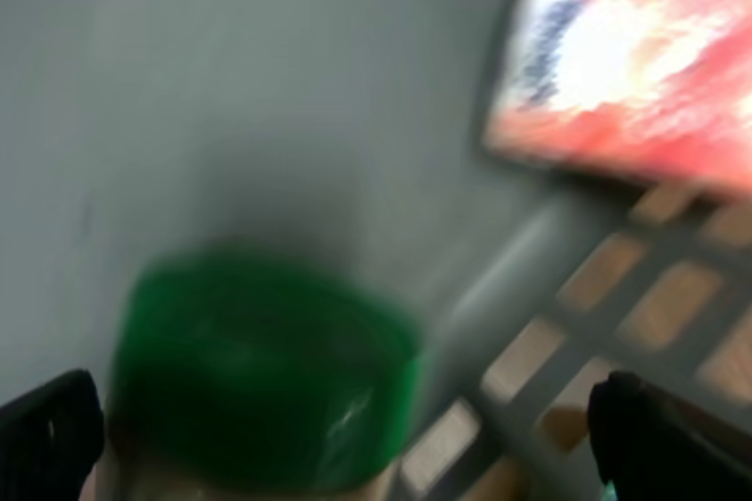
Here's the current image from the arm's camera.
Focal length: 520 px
- the red tissue pack sideways distance from gripper: Right: 8.3 cm.
- the red tissue pack vertical alignment error from the tool axis, hand camera: Up: 5.0 cm.
